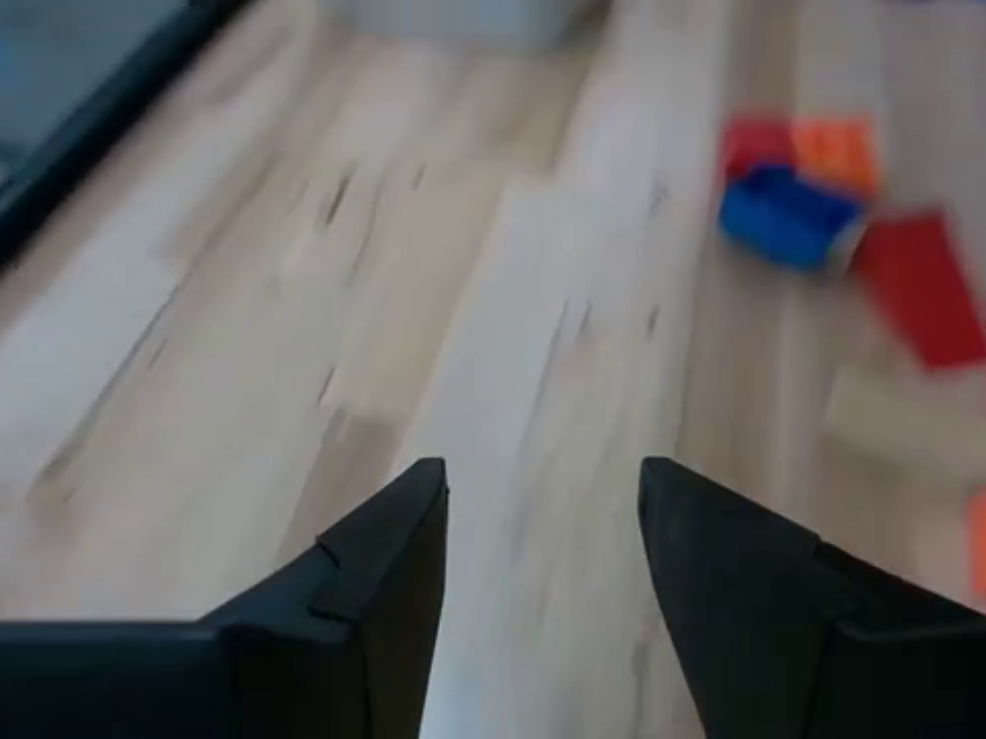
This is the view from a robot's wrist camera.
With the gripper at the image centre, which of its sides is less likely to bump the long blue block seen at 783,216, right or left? Left.
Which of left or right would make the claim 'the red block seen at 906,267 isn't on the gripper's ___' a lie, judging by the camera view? Right.
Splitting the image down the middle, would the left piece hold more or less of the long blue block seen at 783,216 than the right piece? Less.
